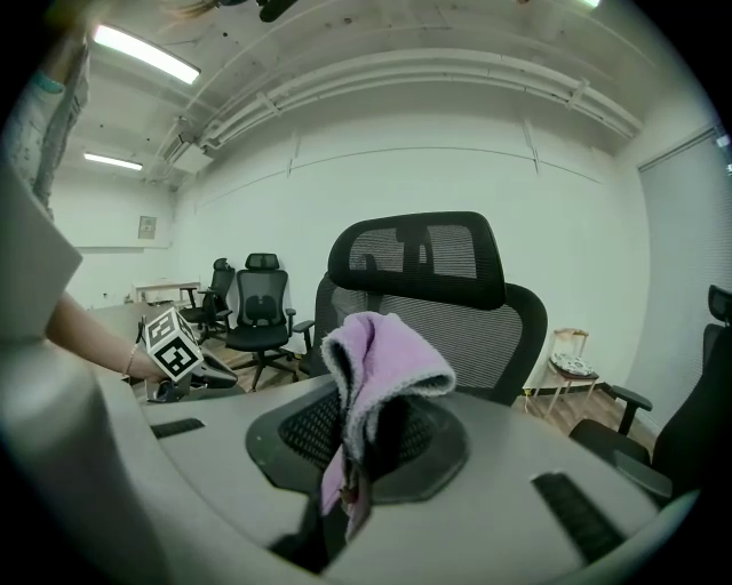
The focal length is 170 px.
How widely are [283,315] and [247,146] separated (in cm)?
263.5

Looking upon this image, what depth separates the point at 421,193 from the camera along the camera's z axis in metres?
1.286

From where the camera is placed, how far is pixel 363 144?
139.9 centimetres

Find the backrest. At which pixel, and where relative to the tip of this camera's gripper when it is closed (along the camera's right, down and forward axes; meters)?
(459, 309), offset (0.179, -0.018, 0.194)

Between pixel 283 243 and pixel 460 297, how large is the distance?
182.8 cm

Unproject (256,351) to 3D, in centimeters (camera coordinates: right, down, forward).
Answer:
(-84.1, 46.6, 115.7)

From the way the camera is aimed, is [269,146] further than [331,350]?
Yes

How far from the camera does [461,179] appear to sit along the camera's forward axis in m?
1.185

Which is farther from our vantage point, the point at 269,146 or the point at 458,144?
the point at 269,146

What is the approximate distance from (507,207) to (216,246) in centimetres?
351.1

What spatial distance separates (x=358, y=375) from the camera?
0.081m

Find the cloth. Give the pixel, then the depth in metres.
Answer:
(372, 377), 0.080 metres

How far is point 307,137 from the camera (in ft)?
5.163

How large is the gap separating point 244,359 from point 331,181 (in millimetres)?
2062

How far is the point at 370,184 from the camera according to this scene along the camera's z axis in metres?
1.403

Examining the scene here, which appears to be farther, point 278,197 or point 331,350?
point 278,197

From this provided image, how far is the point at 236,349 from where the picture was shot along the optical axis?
108.7 centimetres

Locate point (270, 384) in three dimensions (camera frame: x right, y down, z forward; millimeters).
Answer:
(-841, 822, 1292)

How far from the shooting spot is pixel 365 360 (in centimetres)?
9.2
